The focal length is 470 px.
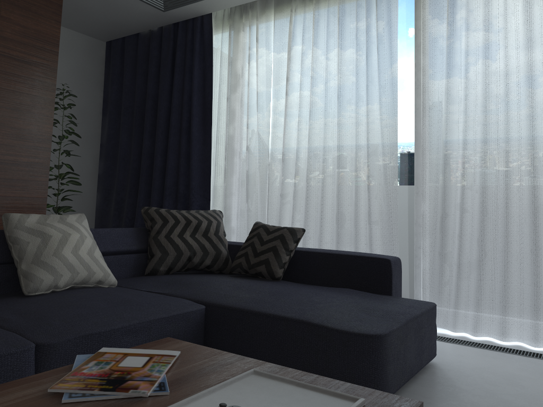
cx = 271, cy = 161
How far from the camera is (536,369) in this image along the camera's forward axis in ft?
7.68

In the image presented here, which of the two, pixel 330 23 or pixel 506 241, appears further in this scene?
pixel 330 23

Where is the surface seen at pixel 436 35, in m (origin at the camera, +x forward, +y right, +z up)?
(3.21, 1.13, 0.87)

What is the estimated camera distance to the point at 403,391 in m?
1.99

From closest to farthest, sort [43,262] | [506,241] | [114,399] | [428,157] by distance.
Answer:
1. [114,399]
2. [43,262]
3. [506,241]
4. [428,157]

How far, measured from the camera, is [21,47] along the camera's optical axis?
3.41 m

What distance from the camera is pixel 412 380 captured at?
2131 millimetres

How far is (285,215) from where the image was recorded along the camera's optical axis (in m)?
3.80

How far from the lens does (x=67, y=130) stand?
4299 mm

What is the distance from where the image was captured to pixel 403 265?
334cm

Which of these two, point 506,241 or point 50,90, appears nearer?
point 506,241

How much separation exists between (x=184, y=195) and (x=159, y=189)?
1.04 feet

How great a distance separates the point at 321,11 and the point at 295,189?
146 cm

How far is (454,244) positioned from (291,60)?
74.7 inches

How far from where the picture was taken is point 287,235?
294cm

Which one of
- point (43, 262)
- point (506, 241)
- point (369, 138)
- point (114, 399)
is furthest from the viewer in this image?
point (369, 138)

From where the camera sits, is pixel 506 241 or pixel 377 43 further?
pixel 377 43

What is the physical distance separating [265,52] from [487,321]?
8.72 ft

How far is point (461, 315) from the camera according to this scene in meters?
2.95

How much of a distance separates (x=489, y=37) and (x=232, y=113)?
2.16m

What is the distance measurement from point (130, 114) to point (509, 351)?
13.0 feet

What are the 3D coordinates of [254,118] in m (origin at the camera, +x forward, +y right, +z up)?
(4.10, -0.15, 0.38)

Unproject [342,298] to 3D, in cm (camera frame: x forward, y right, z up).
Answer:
(235, 36, -68)
